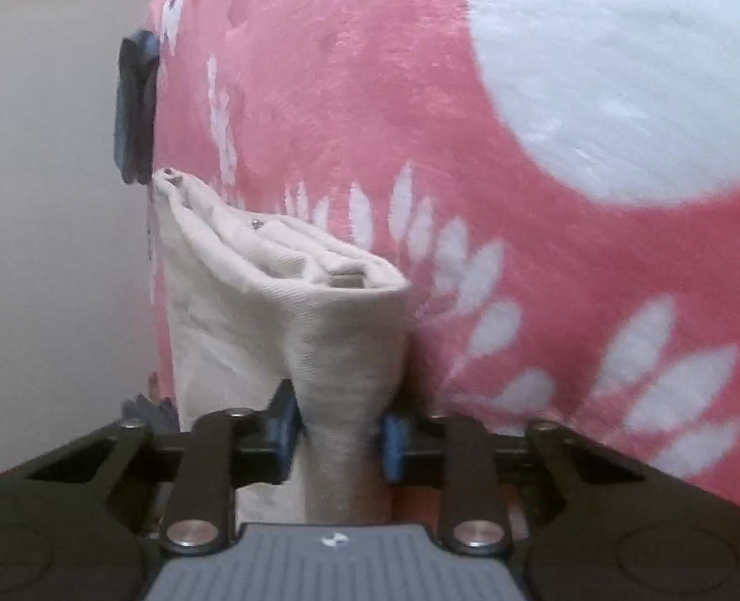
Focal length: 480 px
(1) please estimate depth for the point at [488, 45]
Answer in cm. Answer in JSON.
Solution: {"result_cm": 9.9}
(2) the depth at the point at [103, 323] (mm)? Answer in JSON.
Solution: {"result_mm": 1609}
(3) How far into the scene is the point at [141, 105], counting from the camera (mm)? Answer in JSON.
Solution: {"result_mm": 601}
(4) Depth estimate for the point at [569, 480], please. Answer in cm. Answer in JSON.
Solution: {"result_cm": 7.3}
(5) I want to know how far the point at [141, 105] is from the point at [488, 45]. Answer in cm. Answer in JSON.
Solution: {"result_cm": 65.1}
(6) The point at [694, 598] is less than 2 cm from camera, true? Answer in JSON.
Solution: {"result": false}
